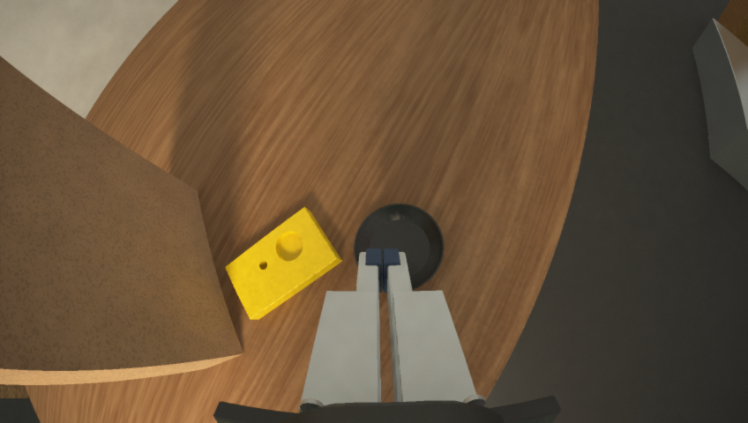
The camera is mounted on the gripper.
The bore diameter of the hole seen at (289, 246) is 2.0 cm.
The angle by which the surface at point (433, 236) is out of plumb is 50°.
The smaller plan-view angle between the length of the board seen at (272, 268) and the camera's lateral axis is 35°.
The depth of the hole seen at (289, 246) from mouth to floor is 0.6 cm.
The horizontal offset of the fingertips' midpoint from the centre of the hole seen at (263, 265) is 8.5 cm.
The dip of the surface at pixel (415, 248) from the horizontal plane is 0°.
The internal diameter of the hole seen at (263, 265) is 0.6 cm.
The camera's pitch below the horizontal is 70°.
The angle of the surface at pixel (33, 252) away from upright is 0°.
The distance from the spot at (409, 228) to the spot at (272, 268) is 9.5 cm.
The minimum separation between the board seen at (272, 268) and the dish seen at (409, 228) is 1.0 cm.
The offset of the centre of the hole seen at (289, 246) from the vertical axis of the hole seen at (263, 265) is 2.3 cm.
